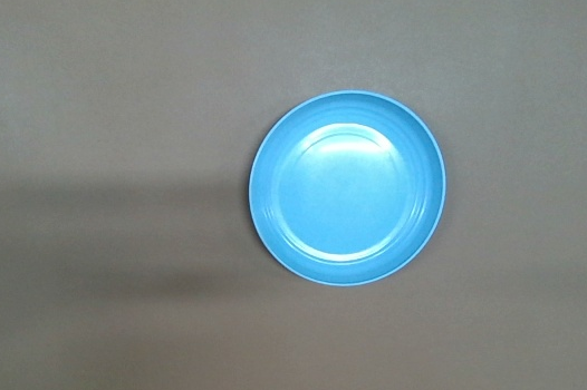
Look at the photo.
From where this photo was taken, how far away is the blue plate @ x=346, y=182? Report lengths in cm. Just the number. 45.3
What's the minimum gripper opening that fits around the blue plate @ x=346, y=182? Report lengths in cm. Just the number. 19.7
